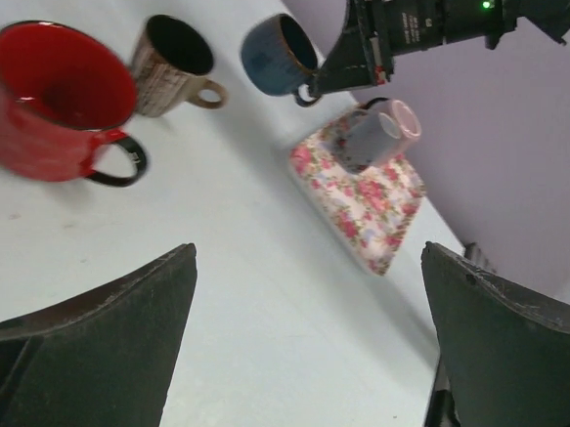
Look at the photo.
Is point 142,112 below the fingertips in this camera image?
no

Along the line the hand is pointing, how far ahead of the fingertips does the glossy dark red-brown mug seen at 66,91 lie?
0.183 m

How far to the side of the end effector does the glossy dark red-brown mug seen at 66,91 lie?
left by 0.195 m

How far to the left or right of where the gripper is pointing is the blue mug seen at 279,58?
left by 0.035 m

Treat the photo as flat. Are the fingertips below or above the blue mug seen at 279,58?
below

